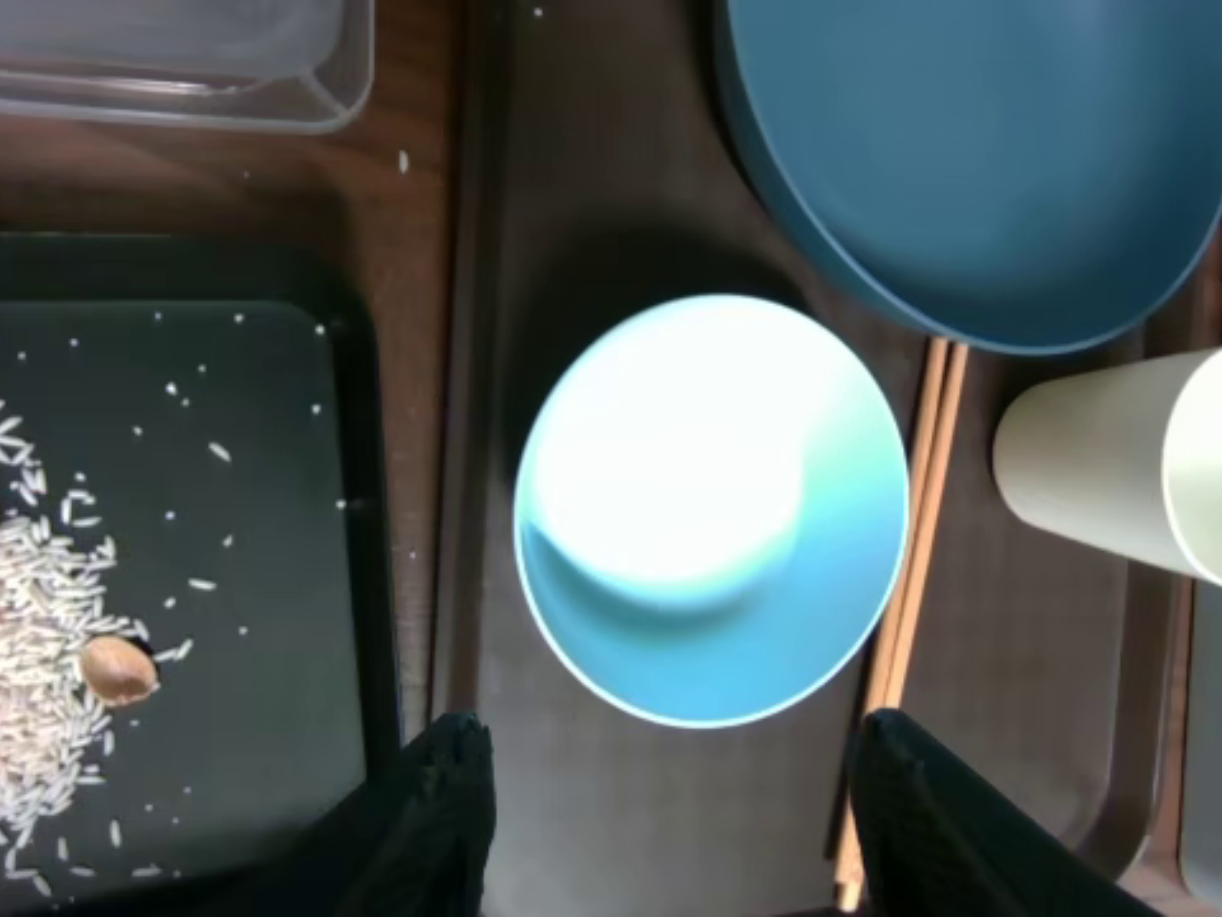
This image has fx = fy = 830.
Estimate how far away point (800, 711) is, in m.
0.294
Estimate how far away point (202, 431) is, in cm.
22.1
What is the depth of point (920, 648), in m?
0.312
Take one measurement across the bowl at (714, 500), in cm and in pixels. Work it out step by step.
True size ≈ 12.0 cm
Edges: (711, 296), (711, 727)
Size in pixels = 727 − 296 = 431 px
